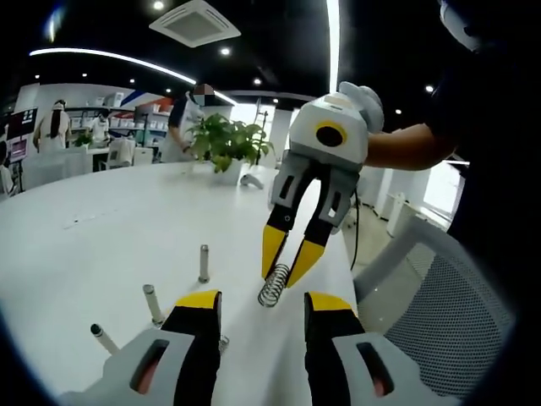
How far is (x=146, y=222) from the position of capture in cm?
33.9

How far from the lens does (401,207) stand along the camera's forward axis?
314.9cm

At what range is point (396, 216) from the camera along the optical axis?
330.6cm

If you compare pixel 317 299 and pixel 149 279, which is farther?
pixel 149 279

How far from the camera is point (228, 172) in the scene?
78.3cm

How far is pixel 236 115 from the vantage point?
486.6 centimetres

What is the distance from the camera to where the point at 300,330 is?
0.576 feet

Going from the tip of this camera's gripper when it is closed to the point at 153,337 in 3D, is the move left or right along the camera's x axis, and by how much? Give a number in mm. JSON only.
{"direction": "left", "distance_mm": 50}

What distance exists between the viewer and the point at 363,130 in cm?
11.9

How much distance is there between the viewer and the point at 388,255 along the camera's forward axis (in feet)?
0.845

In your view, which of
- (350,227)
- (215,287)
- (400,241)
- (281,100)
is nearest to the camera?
(215,287)

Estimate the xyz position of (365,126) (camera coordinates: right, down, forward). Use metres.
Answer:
(0.081, -0.068, 0.118)

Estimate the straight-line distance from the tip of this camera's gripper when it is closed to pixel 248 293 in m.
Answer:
0.127

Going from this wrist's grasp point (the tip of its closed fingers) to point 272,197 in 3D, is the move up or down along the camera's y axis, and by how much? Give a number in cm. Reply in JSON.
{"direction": "up", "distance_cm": 7.0}

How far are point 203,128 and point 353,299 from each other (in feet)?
2.806

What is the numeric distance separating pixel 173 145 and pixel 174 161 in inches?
5.42

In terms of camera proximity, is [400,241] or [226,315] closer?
[226,315]

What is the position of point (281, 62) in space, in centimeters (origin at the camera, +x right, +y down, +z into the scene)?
(31.4, -297.8, 269.3)

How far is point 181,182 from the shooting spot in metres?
0.720

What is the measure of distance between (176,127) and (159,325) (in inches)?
55.94

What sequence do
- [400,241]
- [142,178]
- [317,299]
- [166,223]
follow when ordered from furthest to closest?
[142,178] → [166,223] → [400,241] → [317,299]

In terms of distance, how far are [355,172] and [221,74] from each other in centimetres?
486.1

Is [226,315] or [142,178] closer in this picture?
[226,315]

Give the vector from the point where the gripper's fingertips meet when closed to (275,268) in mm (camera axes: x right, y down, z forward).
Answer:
(4, -6, 38)

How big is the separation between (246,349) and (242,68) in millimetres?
4555

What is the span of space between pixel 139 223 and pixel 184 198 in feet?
0.716

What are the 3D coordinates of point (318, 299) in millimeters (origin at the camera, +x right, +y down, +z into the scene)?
(30, 52, 91)
